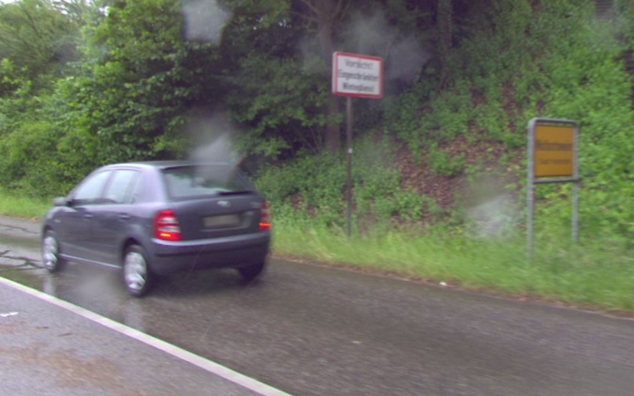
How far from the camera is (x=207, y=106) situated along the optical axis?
1659 centimetres

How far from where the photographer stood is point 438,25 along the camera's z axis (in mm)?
20294

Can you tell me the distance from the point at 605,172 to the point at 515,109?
398 centimetres

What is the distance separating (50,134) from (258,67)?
7.50 meters

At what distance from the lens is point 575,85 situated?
12682 mm

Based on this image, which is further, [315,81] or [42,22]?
[42,22]

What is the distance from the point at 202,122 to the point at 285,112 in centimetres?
223

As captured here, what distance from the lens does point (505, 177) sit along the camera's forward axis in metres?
11.5

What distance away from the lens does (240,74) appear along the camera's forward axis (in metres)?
18.6

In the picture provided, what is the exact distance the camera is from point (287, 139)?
16.2 meters

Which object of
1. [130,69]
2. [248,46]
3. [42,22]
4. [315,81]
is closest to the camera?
[315,81]

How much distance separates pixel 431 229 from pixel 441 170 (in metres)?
2.74

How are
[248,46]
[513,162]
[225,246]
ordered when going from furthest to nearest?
1. [248,46]
2. [513,162]
3. [225,246]

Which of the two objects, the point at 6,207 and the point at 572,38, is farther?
the point at 6,207

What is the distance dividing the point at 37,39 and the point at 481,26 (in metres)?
15.7

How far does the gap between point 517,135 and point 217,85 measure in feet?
23.4

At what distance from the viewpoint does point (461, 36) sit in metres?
19.6

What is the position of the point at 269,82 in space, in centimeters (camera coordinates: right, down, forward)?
(-117, -282, 1694)

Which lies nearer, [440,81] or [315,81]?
[315,81]

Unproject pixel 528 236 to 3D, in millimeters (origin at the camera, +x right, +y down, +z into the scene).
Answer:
(2885, 511, 9025)

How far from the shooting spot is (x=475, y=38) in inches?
785

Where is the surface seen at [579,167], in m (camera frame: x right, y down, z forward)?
(3.15, -0.35, 7.85)

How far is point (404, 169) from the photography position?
13.8 metres
